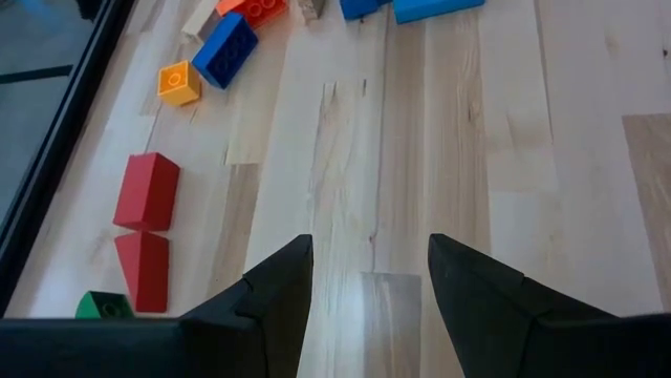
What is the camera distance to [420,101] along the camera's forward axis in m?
0.273

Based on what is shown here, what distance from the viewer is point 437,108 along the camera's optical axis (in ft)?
0.875

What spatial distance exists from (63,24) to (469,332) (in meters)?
2.984

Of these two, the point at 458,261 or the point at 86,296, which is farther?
the point at 86,296

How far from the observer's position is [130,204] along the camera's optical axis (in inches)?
10.66

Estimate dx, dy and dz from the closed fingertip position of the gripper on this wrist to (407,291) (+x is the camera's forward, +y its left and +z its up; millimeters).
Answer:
(114, -35, -46)

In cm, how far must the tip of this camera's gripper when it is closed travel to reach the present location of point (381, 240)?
13.3

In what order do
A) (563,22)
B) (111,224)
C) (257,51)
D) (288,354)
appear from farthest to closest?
(257,51)
(111,224)
(563,22)
(288,354)

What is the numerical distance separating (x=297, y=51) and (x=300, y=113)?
72mm

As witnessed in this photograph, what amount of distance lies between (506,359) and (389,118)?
0.229 m

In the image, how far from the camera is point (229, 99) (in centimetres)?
32.6

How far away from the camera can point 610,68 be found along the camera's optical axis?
244 millimetres

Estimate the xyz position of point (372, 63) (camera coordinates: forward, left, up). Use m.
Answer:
(0.298, -0.030, 0.113)

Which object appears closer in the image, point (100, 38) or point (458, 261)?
point (458, 261)

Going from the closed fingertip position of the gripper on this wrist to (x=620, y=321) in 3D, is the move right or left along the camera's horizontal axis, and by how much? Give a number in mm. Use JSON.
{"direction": "right", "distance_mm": 25}

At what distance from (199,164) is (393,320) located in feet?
0.698

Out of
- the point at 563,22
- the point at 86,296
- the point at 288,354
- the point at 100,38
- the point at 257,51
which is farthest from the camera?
the point at 100,38

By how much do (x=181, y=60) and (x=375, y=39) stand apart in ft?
0.691

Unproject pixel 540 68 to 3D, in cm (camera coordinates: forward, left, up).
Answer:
(25.7, -15.5, 9.5)

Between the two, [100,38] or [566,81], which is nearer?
[566,81]

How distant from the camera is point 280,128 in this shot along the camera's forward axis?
0.977 ft

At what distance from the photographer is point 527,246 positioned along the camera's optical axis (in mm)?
216

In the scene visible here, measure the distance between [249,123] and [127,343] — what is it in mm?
290

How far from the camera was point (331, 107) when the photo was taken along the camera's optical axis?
292mm

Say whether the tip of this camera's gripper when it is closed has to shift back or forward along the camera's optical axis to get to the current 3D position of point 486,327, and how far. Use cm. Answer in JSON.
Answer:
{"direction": "back", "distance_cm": 3.7}

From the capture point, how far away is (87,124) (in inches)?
14.34

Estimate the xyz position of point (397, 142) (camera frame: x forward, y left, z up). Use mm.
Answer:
(265, -46, 39)
